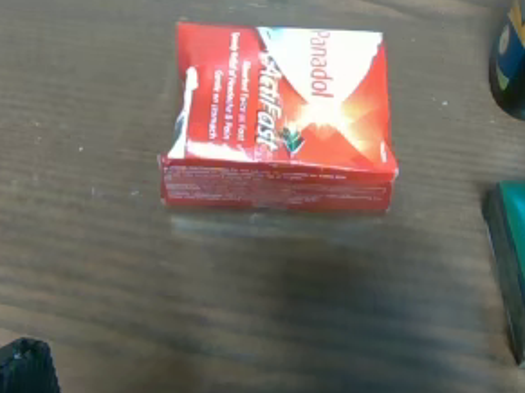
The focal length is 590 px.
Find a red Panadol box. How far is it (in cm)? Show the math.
Position in the image: (282, 146)
Opposite edges: (181, 114), (388, 122)
Size in the image = sqrt((388 - 181)^2 + (122 - 114)^2) = 207 px
Actual size ≈ 7.6 cm
Distance from the camera = focal length * actual size / size in the image = 590 * 7.6 / 207 = 21.7 cm
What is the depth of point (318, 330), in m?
0.20
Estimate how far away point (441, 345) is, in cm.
20.5
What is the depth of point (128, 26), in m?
0.28
